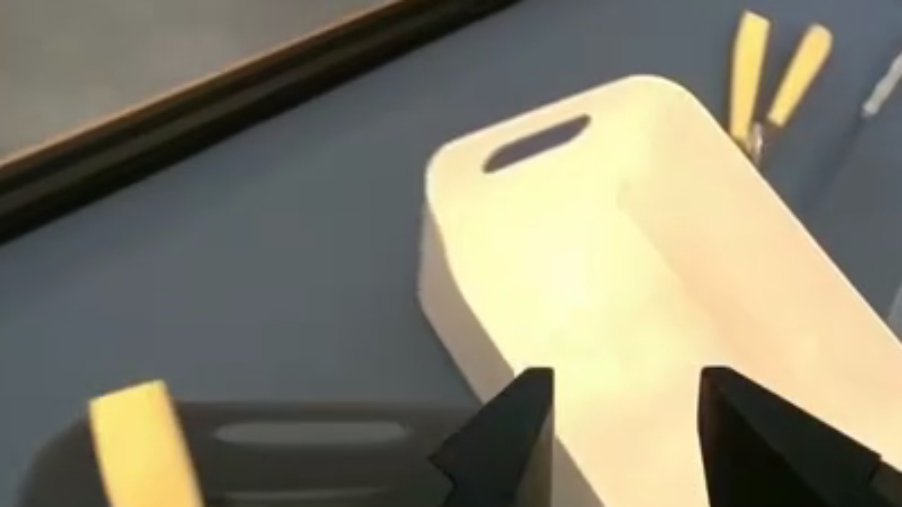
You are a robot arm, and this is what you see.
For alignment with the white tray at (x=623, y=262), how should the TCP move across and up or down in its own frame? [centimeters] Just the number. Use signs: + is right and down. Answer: [2.2, 6.7]
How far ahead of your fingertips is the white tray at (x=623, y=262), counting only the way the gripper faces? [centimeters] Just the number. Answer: 25.1
